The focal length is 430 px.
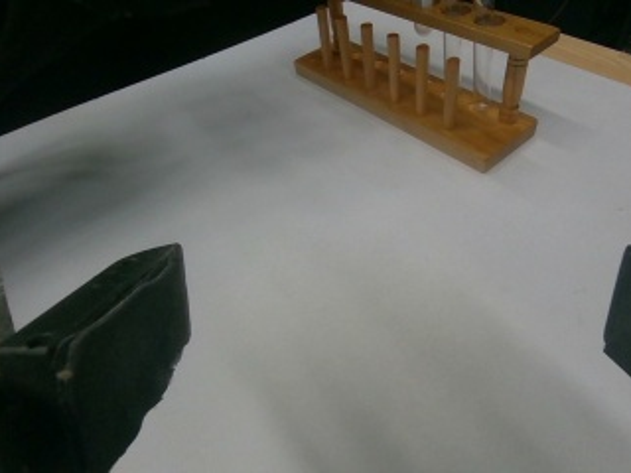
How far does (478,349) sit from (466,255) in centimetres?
6.6

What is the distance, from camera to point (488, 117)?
13.16 inches

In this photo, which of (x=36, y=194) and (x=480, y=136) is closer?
(x=480, y=136)

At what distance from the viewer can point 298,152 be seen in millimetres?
363

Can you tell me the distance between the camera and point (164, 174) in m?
0.370

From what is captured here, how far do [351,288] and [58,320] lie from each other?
0.209m

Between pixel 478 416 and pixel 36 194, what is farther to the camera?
pixel 36 194

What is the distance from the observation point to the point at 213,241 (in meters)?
0.308

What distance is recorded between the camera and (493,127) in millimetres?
325

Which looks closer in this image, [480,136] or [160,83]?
[480,136]

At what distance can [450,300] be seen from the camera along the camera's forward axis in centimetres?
24.6

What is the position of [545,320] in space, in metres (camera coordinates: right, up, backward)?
(0.128, -0.047, -0.227)

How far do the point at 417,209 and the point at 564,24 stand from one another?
56.36 inches

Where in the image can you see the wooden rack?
(428, 79)

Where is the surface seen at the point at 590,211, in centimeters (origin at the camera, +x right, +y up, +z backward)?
(18.6, 1.7, -27.3)

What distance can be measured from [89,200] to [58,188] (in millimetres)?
40

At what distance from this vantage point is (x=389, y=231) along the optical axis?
0.290m

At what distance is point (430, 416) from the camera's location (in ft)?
0.672
